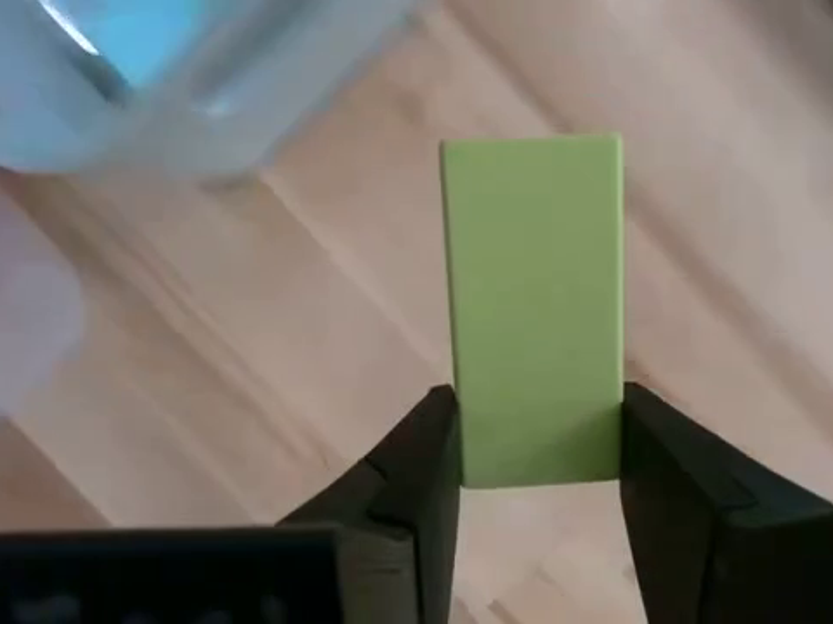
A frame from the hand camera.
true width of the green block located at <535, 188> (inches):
1.1
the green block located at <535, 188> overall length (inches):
2.3
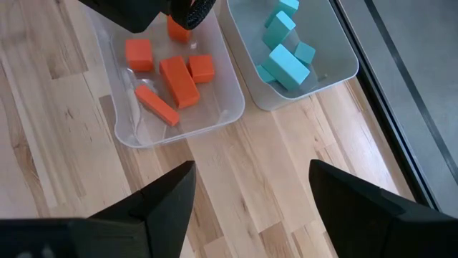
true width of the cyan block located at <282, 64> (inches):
1.5
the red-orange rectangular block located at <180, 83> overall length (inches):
2.6
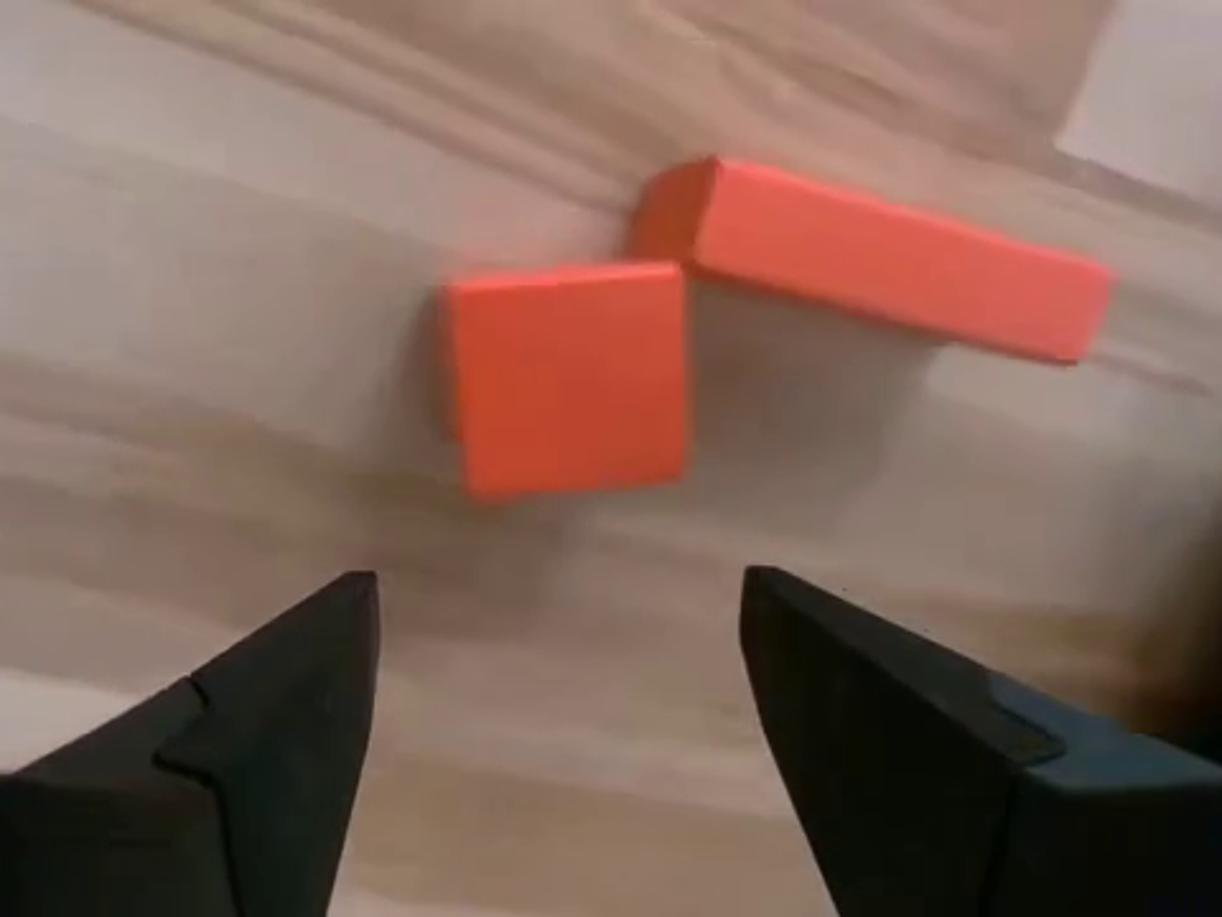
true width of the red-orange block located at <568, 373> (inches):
1.2
